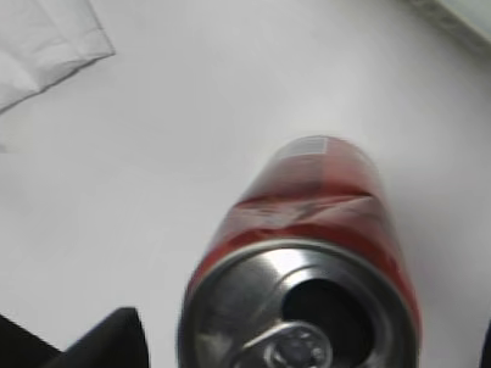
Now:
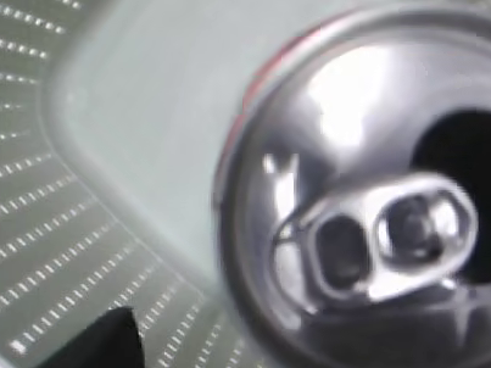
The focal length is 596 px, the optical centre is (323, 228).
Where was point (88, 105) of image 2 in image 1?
out of view
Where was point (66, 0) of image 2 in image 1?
out of view
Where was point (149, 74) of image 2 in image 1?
out of view
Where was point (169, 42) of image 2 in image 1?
out of view
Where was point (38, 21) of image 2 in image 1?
out of view
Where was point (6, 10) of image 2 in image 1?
out of view
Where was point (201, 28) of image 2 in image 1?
out of view
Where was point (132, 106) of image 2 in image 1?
out of view
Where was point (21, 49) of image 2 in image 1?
out of view
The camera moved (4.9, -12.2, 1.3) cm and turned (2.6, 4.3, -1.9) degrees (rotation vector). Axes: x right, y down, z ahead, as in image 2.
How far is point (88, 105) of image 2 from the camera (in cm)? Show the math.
In image 1: out of view, so can't triangulate
Estimated depth ≈ 20.9 cm
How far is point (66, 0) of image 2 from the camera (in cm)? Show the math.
In image 1: out of view, so can't triangulate
Estimated depth ≈ 18.9 cm
